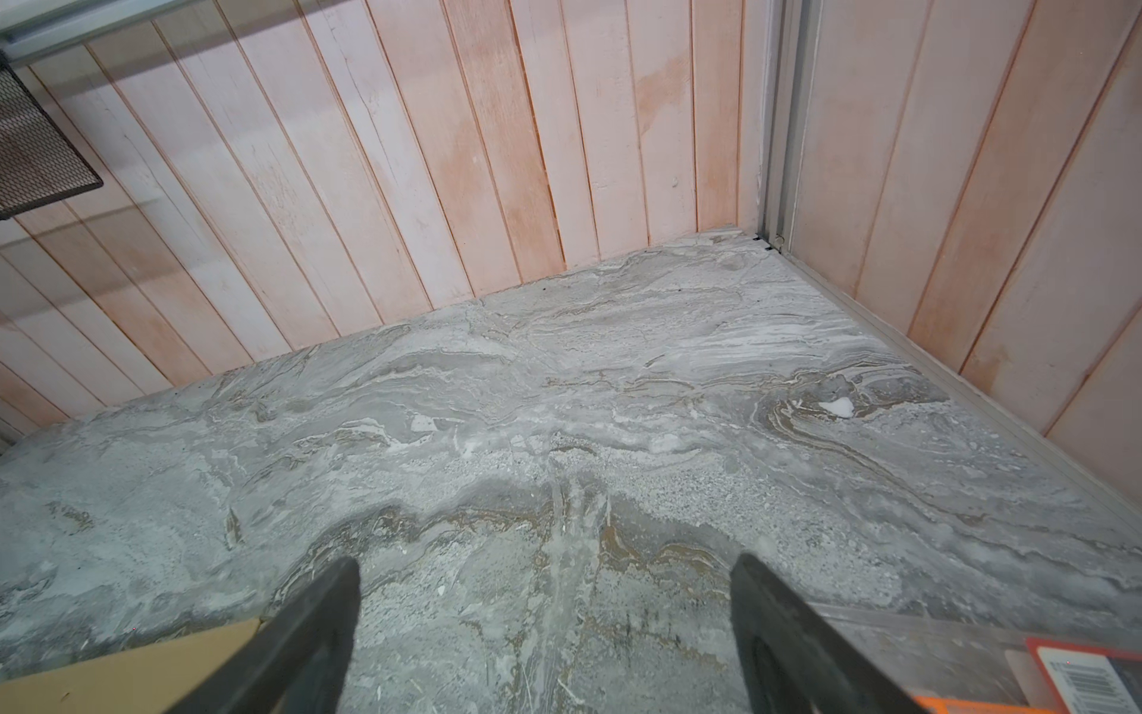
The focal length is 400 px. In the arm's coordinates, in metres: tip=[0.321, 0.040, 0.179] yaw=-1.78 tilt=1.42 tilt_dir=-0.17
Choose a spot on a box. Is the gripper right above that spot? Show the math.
Box: pixel (123, 672)
Where the gripper would land: below the picture
Error right in the picture ≈ -0.279 m
Error up in the picture ≈ 0.040 m
Picture right, in the arm's axes = (cos(yaw), sin(yaw)) = (cos(-1.78), sin(-1.78)) = (-0.208, -0.978)
Picture up, in the arm's axes = (-sin(yaw), cos(yaw)) = (0.978, -0.208)
Move = error right × picture right + error up × picture up = -0.279 × (-0.208, -0.978) + 0.040 × (0.978, -0.208) = (0.097, 0.265) m
Target = tip + move = (0.321, 0.040) + (0.097, 0.265) = (0.418, 0.305) m
Distance to move = √(0.097² + 0.265²) = 0.282 m
Lined up (within 0.02 m)? 0.282 ≥ 0.02, so no
